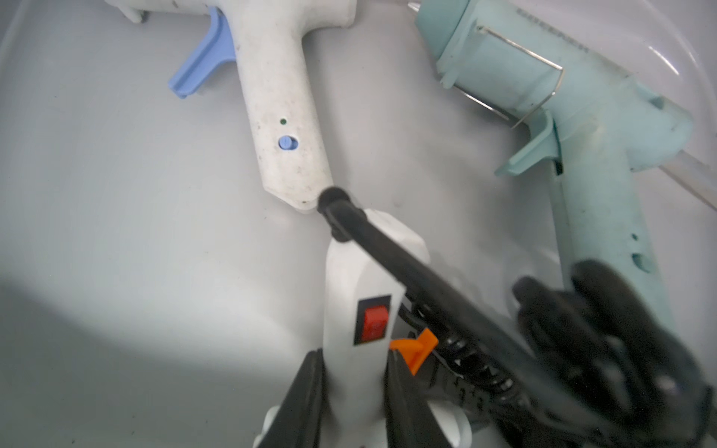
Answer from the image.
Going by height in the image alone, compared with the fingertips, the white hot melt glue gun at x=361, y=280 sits higher.
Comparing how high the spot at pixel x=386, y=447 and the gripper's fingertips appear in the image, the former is lower.
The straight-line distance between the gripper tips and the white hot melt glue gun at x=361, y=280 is 4.6 cm.
